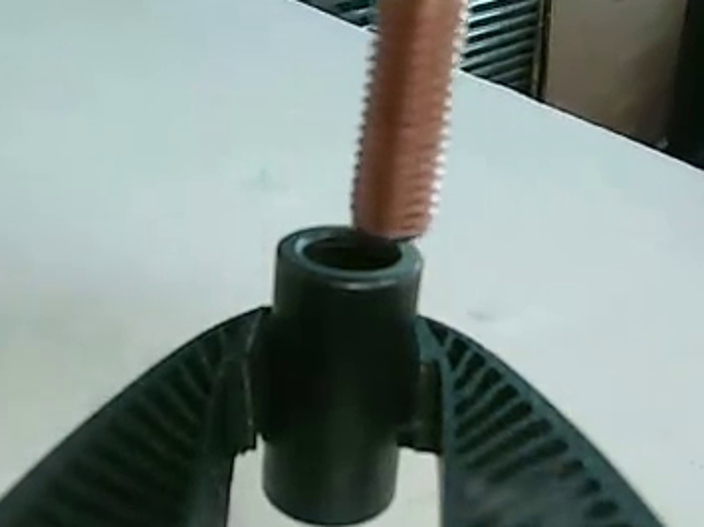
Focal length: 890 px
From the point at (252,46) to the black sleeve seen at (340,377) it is 448 mm.
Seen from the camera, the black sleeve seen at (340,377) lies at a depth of 124 mm.
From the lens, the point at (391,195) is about 118 mm away.
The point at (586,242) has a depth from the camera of 387 mm.
